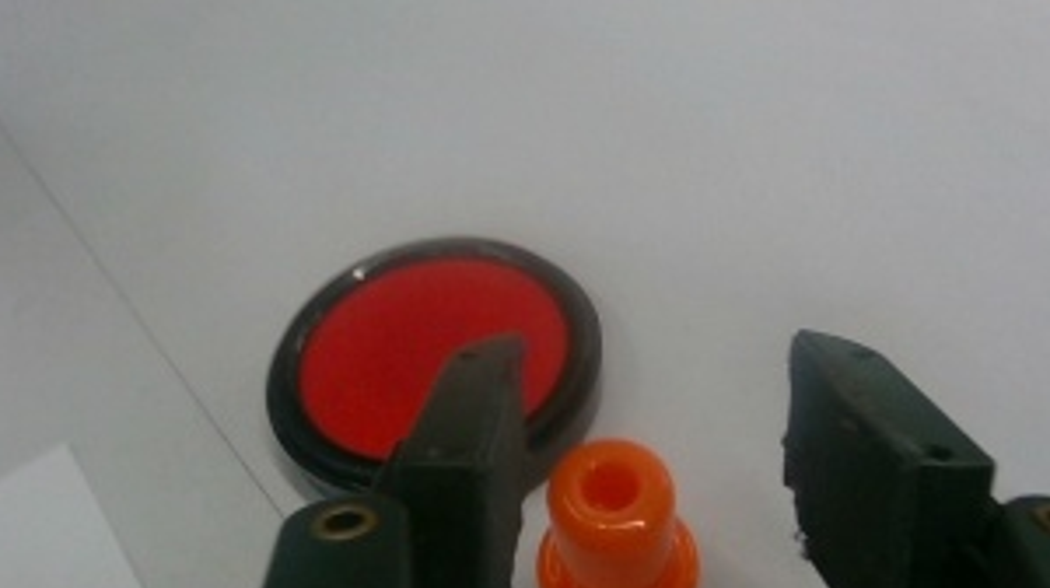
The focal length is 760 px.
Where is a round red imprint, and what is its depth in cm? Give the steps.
Location: (435, 306)
Opposite edges: (302, 390), (559, 310)
Size in pixels = √((559 − 302)² + (390 − 310)²) = 269 px
Actual size ≈ 5.5 cm
Depth = focal length × actual size / size in pixels = 760 × 5.5 / 269 = 15.5 cm
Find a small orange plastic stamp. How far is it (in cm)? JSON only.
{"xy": [621, 554], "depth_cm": 10.6}
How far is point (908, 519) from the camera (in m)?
0.071
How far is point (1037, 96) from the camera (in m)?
0.220
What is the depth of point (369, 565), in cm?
6.3
